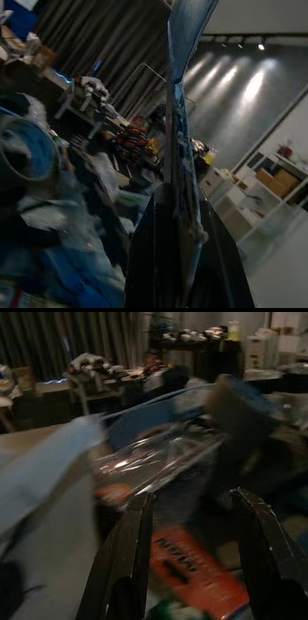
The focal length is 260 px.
Which of the point at 140,609 and the point at 248,496 is at the front, depth-wise?
point at 140,609
Which of the point at 145,498 and the point at 103,559 is at the front, depth-wise?
point at 103,559
How far into the scene is the point at 131,562, counting from the camera? [inches] Digits only.
2.7
Where along the depth axis is the point at 277,556, counting from the camera? [inches] Digits only.
2.6
